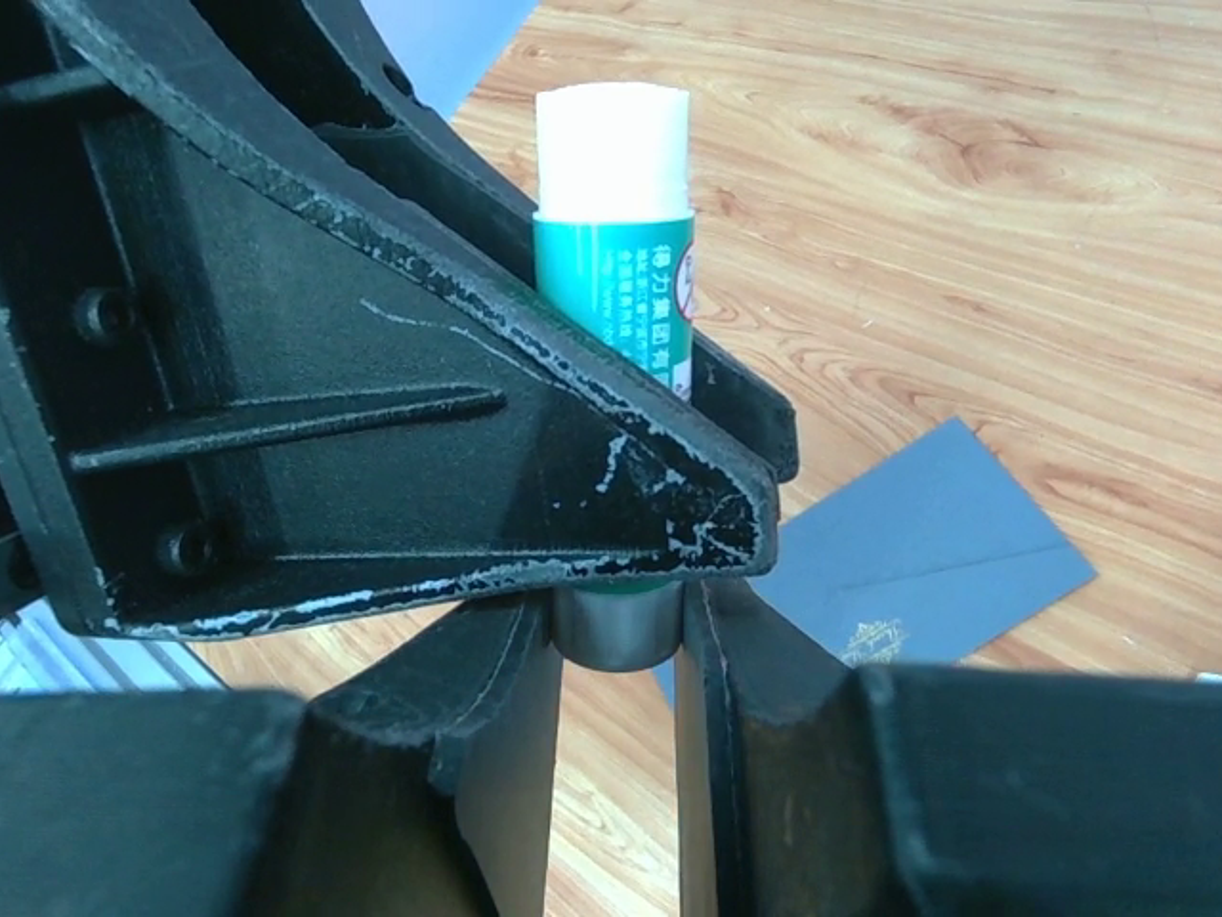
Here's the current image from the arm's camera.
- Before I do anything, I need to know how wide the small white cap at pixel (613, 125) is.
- 17 mm, roughly.
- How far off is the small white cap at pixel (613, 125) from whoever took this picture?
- The small white cap at pixel (613, 125) sits about 91 mm away.
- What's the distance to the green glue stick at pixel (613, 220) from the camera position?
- Somewhere near 92 mm.
